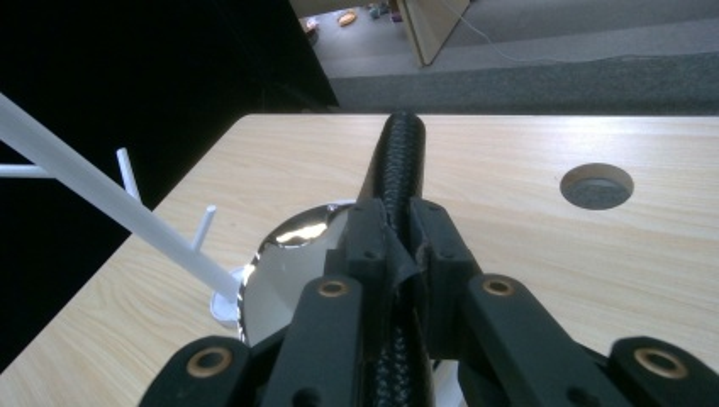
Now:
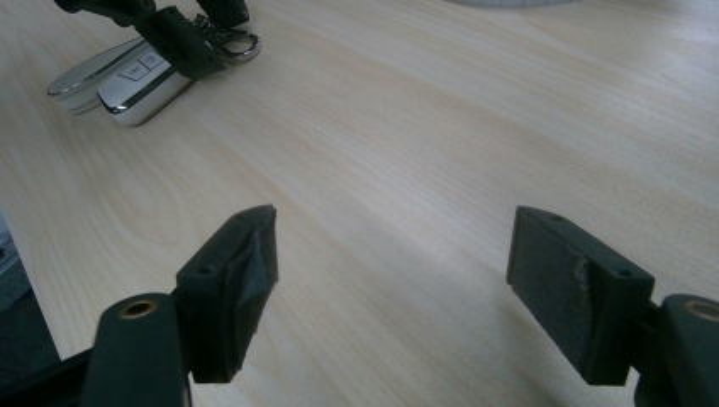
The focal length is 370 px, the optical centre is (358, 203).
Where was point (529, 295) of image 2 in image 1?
on the gripper
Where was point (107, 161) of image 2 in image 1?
out of view
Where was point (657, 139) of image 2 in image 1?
out of view
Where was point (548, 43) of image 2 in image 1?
out of view
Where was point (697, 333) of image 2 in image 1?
on the gripper
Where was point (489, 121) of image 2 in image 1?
out of view
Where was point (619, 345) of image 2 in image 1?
on the gripper
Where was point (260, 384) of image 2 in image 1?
out of view
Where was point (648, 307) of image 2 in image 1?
on the gripper
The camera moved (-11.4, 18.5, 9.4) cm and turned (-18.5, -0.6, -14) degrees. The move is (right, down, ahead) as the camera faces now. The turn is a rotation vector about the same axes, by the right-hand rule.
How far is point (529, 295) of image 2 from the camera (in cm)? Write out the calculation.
Match in image 1: it moves with the camera, so can't triangulate
Depth by eye: about 8.8 cm
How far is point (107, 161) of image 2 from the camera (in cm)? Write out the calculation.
Match in image 1: out of view, so can't triangulate
Depth by eye: about 20.5 cm
